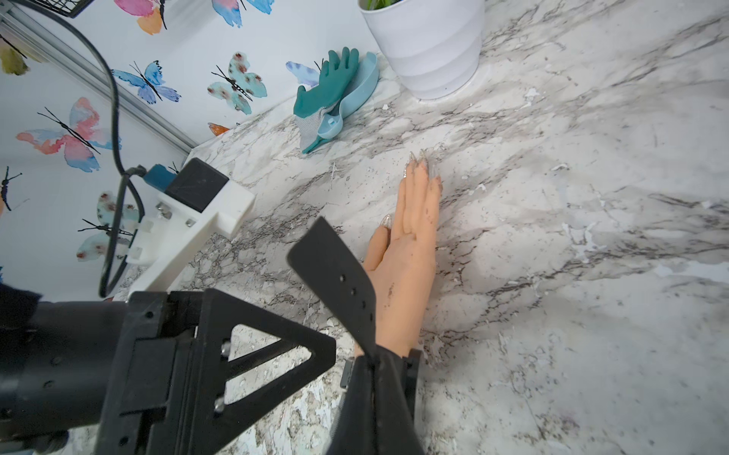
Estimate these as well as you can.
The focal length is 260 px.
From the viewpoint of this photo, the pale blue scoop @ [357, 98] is 0.381 m away.
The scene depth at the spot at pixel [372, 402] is 0.073 m.
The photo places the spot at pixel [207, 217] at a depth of 0.161 m.
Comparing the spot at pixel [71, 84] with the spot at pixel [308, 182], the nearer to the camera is the spot at pixel [308, 182].
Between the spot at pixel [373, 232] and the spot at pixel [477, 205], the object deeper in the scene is the spot at pixel [373, 232].
